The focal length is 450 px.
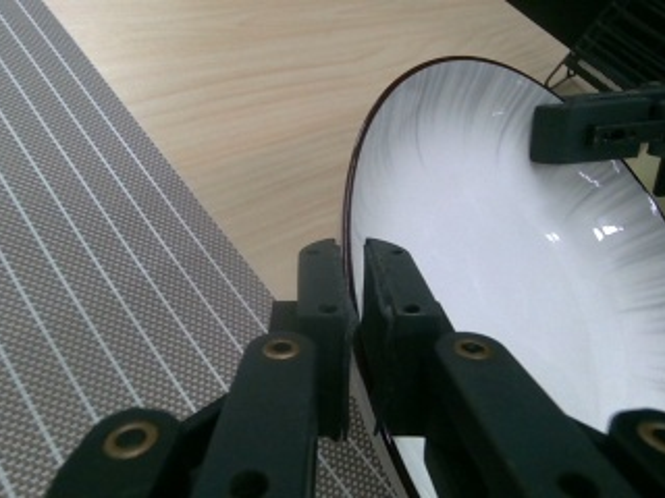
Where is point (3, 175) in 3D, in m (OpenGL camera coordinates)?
(-0.129, 0.029, -0.169)

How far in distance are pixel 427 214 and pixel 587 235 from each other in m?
0.08

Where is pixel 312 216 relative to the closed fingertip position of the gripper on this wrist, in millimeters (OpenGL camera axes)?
(-13, 23, -104)

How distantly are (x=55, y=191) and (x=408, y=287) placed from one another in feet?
0.51

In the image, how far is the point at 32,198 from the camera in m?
0.17

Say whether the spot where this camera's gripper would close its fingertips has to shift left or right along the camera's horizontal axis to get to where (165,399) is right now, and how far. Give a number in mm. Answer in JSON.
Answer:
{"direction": "left", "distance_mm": 58}

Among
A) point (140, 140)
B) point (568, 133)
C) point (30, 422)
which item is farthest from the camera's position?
point (140, 140)

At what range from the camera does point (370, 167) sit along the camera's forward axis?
0.17 m

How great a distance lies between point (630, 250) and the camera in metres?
0.20

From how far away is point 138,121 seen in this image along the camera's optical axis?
0.697ft

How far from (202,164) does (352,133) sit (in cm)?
9.8

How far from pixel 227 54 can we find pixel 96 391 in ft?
0.69

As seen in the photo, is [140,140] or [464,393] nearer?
[464,393]

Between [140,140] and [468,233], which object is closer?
[468,233]

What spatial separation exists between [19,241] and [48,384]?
2.21 inches

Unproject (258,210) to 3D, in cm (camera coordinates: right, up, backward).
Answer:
(-3.4, 1.8, -20.8)

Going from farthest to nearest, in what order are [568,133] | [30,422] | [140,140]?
[140,140], [568,133], [30,422]

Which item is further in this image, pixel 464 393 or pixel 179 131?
pixel 179 131

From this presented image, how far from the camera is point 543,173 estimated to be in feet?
0.66

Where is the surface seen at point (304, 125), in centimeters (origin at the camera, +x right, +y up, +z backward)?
(-1.6, 7.1, -25.8)

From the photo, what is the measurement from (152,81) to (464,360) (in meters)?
0.23

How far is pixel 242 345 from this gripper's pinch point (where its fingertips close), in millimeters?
70

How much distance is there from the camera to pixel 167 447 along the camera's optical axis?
2.08 inches

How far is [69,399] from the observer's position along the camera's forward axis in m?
0.13

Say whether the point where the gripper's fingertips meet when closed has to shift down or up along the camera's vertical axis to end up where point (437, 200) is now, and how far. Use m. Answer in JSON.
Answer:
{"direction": "up", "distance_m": 0.027}

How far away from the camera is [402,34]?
14.91 inches

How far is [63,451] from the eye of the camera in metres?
0.13
